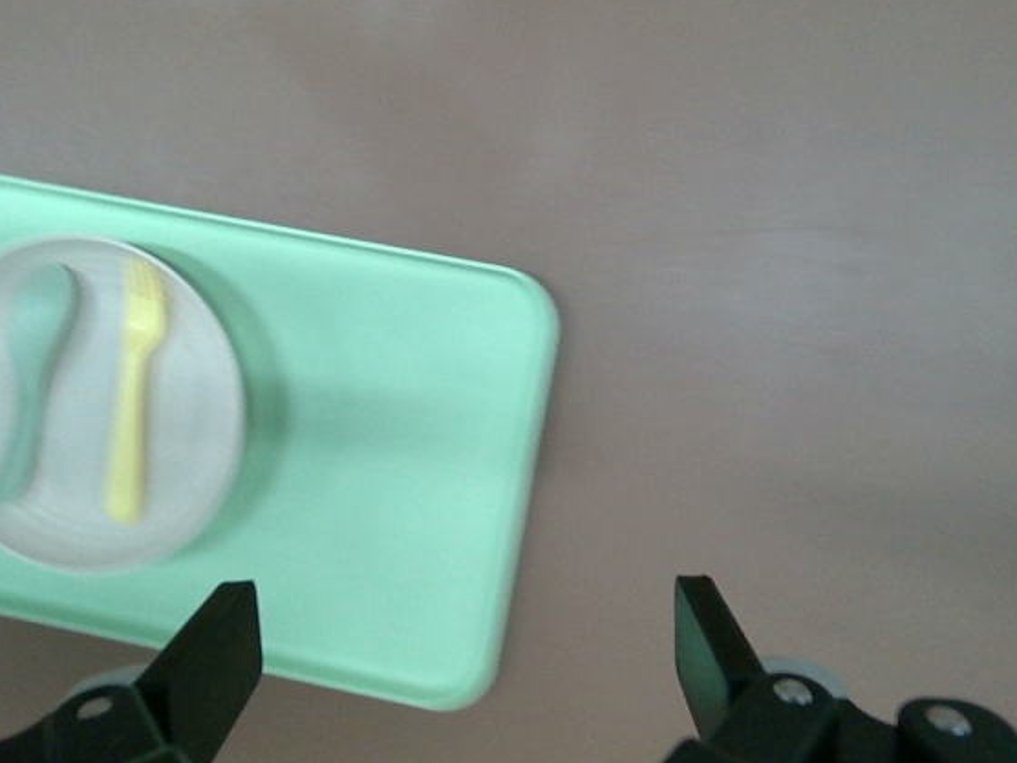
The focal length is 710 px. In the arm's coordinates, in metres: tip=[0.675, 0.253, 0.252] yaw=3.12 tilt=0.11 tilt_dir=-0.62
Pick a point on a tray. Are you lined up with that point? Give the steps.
Tray: pixel (385, 476)
Spot straight below the gripper: (530, 411)
Gap right in the image ≈ -0.086 m
Gap up in the image ≈ -0.039 m
Image right, in the arm's axes = (cos(yaw), sin(yaw)) = (cos(3.12), sin(3.12)) = (-1.000, 0.022)
Image up, in the arm's axes = (-sin(yaw), cos(yaw)) = (-0.022, -1.000)
Move = gap right · image right + gap up · image up = -0.086 · (-1.000, 0.022) + (-0.039) · (-0.022, -1.000) = (0.087, 0.037) m
Target = tip + move = (0.675, 0.253) + (0.087, 0.037) = (0.762, 0.290) m
Length of the move = √(0.087² + 0.037²) = 0.095 m
Lined up (within 0.02 m)? 0.095 ≥ 0.02, so no
